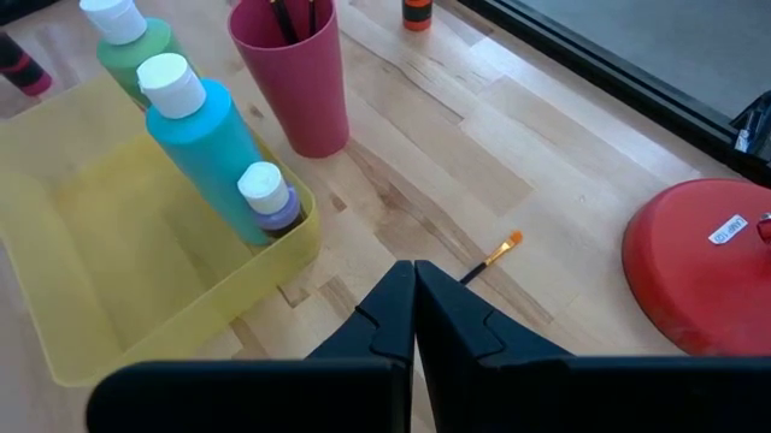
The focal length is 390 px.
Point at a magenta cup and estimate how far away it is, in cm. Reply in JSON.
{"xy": [292, 72], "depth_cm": 27.4}
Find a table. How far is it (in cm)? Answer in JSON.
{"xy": [398, 181], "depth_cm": 35.1}
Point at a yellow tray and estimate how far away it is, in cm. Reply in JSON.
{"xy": [72, 242], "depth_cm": 34.1}
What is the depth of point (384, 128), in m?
0.381
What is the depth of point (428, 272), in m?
0.097
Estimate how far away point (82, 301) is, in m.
0.296
